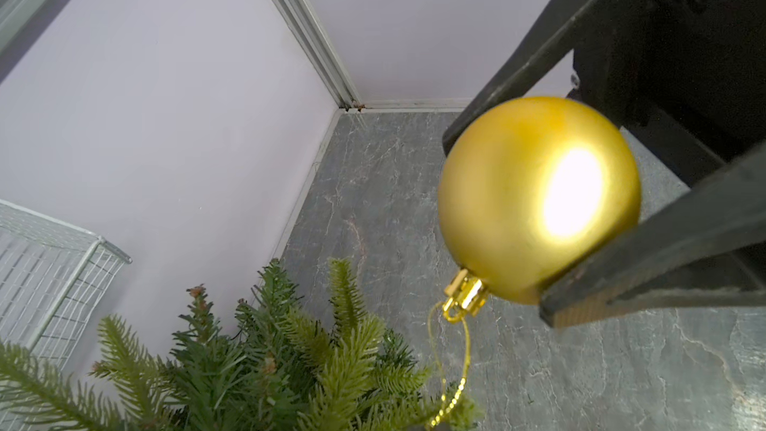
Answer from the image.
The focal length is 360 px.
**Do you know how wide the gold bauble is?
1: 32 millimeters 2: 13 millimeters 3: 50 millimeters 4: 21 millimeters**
3

